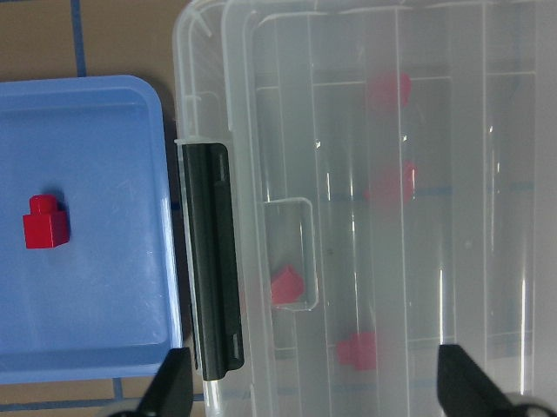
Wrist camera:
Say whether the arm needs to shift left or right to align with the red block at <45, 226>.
left

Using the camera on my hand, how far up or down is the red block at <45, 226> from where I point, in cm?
1 cm up

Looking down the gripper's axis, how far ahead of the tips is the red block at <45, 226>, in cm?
27 cm

